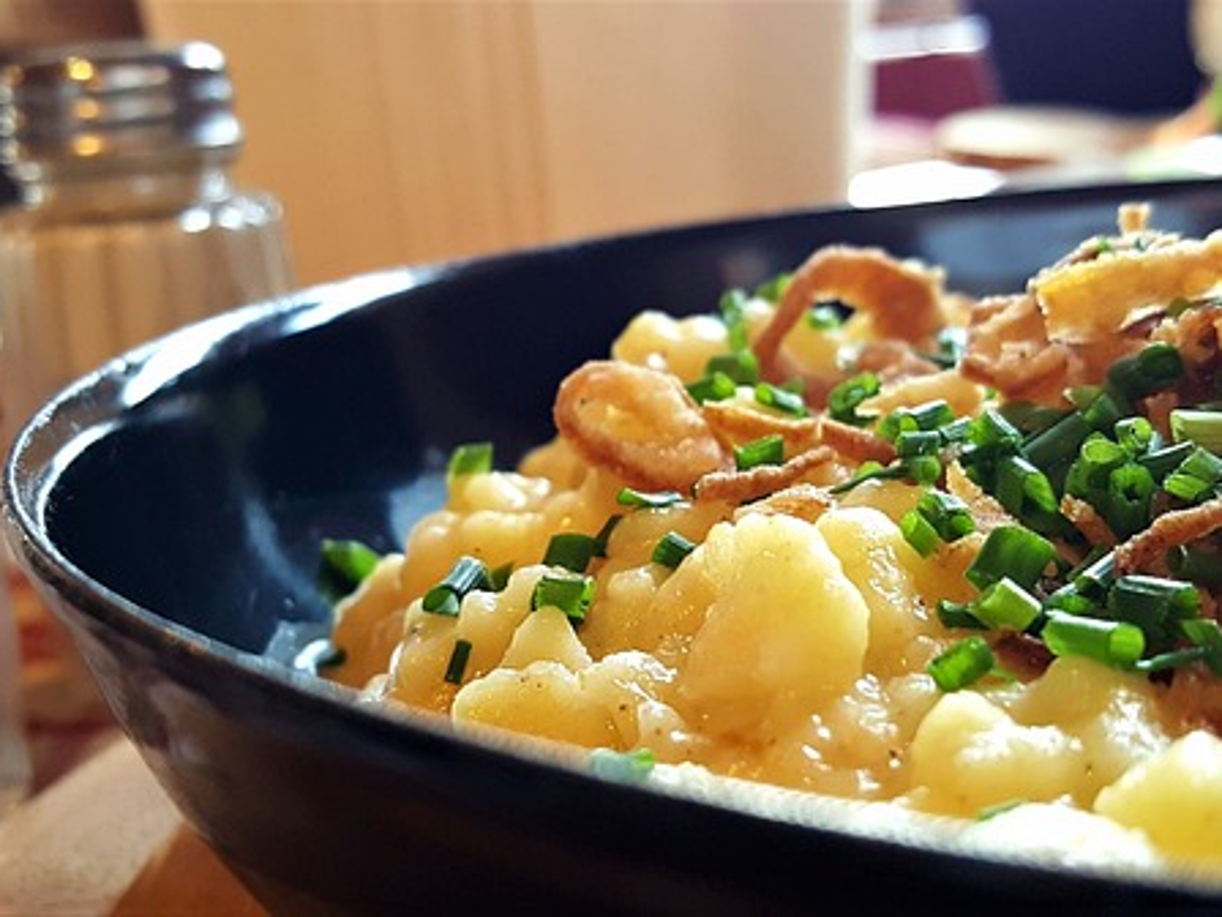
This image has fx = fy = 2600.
(1) how far away is the metal shaker cap at pixel (x=113, y=102) from the camera in this shot
Tell me briefly.
Solution: Looks like 363 mm.
(2) Measure how far the chopped chive at pixel (x=1092, y=639) and the glass shaker at pixel (x=118, y=208) are from each other. Tell me briefly.
Solution: The distance is about 193 mm.
(3) Looking at this photo, what's the depth of the glass shaker at pixel (x=118, y=208)? Tell me briefly.
Solution: It's 373 mm away.
